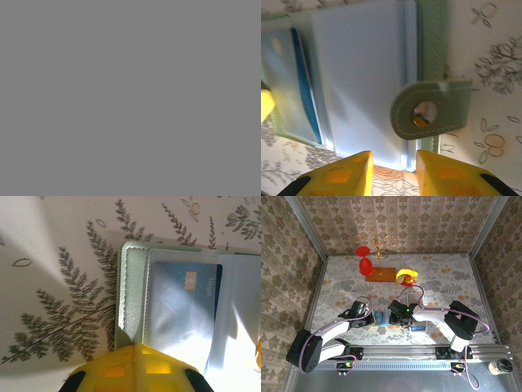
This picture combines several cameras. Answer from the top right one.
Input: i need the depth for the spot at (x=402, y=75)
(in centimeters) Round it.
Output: ~9 centimeters
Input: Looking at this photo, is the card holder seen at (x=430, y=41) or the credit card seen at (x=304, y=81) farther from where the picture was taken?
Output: The credit card
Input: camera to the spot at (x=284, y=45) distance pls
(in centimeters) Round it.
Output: ~11 centimeters
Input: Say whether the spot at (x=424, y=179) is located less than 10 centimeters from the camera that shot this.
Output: Yes
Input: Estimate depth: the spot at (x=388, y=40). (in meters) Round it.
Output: ~0.08 meters
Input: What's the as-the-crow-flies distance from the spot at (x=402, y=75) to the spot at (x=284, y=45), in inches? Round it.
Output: ~4 inches
